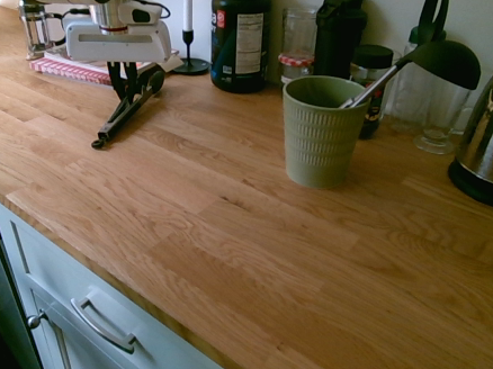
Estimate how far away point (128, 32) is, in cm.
81.0
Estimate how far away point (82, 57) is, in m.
0.850
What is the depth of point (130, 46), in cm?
82.6
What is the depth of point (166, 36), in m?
0.814
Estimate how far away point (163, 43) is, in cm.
81.1
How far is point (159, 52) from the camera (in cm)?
82.5
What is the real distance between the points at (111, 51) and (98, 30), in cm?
4.3
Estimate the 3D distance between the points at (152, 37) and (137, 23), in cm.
4.0
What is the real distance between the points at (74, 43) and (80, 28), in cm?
3.3
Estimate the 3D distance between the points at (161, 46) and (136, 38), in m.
0.049
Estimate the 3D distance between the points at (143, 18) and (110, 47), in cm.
9.6
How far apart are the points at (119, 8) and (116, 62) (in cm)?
11.8
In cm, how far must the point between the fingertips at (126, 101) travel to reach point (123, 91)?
2.5
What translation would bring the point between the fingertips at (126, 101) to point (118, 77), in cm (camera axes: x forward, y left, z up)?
-4.2, 0.8, 4.3
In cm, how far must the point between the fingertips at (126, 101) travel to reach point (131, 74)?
6.9
